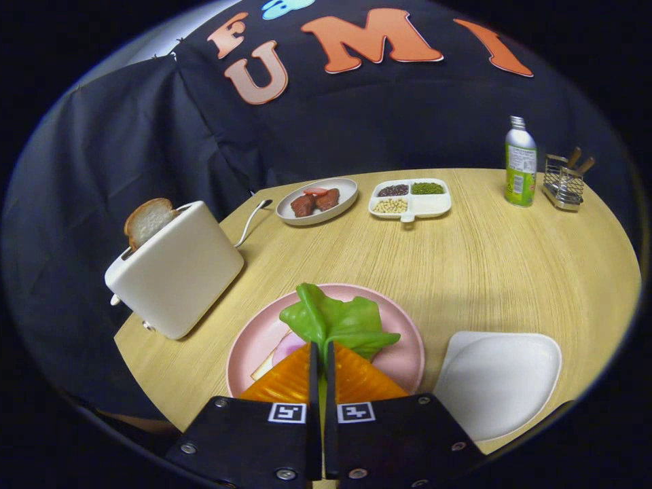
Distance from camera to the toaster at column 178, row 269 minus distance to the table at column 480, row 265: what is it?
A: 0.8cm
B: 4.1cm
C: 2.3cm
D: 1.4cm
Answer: B
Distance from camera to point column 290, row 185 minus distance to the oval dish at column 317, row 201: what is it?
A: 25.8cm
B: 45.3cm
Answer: A
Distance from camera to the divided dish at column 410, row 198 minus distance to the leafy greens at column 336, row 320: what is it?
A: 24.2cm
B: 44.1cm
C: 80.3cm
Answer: A
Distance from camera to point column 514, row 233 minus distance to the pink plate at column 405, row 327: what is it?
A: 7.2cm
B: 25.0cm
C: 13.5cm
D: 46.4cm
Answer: A
